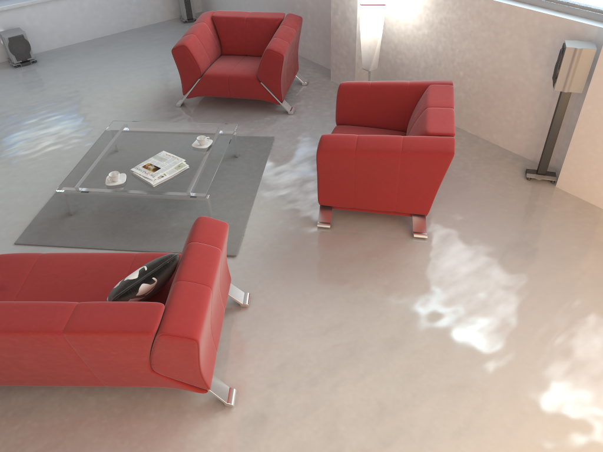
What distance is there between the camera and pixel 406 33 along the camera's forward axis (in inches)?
200

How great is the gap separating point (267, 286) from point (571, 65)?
2.64 metres

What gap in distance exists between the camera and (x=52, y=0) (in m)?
6.73

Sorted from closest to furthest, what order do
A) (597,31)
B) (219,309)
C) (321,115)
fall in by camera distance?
(219,309) < (597,31) < (321,115)

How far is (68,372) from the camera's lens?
259 cm

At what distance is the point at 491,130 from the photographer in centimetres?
475

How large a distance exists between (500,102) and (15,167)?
14.4ft

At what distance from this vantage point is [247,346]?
10.2 feet

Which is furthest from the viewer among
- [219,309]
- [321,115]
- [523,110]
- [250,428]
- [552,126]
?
[321,115]

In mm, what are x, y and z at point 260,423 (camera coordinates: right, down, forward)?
(-213, 1028, 2716)

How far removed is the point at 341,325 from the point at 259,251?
2.92 ft

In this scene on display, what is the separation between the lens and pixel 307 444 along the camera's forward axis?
2622 millimetres

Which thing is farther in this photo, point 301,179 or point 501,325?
point 301,179

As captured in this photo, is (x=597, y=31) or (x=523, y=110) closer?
(x=597, y=31)

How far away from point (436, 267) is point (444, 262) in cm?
9

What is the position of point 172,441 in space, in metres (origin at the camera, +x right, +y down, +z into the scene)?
(-0.66, 1.09, 2.66)

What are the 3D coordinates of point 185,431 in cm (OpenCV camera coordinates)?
(-60, 106, 270)

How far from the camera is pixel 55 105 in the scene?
5.73m

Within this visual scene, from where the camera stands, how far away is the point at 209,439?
8.72 feet

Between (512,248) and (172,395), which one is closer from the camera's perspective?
(172,395)

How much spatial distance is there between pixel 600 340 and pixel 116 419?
2.77 m

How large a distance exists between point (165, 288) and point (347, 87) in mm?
2302

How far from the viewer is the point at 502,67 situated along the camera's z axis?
440 centimetres
